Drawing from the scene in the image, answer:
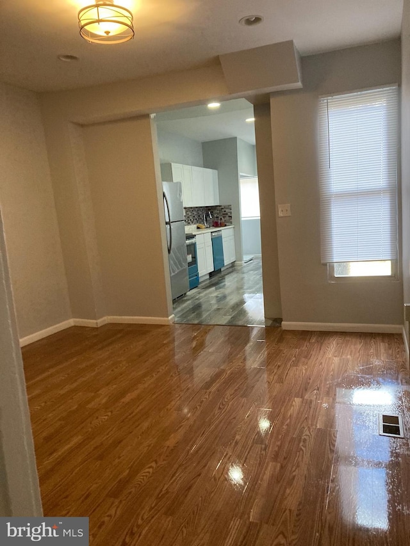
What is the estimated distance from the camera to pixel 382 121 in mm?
3418

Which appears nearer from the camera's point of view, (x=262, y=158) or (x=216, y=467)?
(x=216, y=467)

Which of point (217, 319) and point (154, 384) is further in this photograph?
point (217, 319)

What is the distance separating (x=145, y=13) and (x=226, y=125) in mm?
4257

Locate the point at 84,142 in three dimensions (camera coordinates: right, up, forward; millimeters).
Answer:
(-1348, 1467, 4500)

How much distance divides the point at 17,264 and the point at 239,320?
2.38 meters

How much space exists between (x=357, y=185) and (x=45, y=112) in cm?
329

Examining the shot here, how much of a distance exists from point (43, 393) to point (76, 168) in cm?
249

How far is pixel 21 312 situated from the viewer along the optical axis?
4.08 metres

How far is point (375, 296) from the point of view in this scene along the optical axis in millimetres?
3660

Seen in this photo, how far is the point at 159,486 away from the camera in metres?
1.88

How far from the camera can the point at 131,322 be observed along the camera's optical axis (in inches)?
185

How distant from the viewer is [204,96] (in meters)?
3.73

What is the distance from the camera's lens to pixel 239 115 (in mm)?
6031

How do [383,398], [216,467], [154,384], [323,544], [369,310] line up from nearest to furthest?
[323,544], [216,467], [383,398], [154,384], [369,310]

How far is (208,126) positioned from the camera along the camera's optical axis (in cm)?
668

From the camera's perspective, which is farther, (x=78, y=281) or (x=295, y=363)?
(x=78, y=281)

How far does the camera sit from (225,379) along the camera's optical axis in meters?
2.98

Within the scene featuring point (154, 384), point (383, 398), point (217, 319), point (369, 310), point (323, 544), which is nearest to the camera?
point (323, 544)

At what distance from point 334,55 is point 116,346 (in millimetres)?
3308

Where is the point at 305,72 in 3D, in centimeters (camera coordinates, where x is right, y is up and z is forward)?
(90, 179, 358)

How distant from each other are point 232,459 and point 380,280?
232 cm

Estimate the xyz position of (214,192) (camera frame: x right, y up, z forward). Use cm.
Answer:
(20, 164, 816)
